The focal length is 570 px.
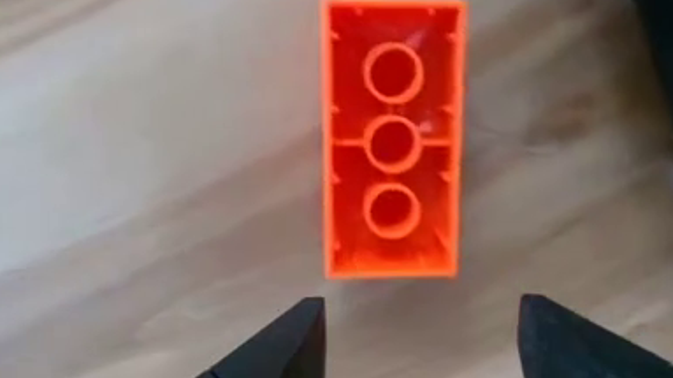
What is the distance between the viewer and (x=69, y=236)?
16.1 centimetres

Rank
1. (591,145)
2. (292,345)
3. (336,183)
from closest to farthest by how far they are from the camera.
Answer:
1. (292,345)
2. (336,183)
3. (591,145)

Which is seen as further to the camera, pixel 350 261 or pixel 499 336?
pixel 499 336

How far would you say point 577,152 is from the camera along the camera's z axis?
158mm

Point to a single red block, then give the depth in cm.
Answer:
[392, 139], 13.5 cm

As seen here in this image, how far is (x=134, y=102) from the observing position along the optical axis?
0.509 feet

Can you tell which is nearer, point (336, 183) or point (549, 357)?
point (549, 357)

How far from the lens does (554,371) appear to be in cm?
8.5

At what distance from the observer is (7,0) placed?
0.494ft

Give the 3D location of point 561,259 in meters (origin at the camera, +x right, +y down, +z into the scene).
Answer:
(0.067, 0.021, 0.163)

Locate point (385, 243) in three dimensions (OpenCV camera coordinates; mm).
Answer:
(12, 14, 140)

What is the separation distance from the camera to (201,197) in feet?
0.523

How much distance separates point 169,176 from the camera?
6.23 inches

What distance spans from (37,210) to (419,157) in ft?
0.344

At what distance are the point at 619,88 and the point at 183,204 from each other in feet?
0.410

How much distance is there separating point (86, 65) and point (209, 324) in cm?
7.7

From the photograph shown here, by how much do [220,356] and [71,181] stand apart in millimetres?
64

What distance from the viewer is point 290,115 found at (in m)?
0.156
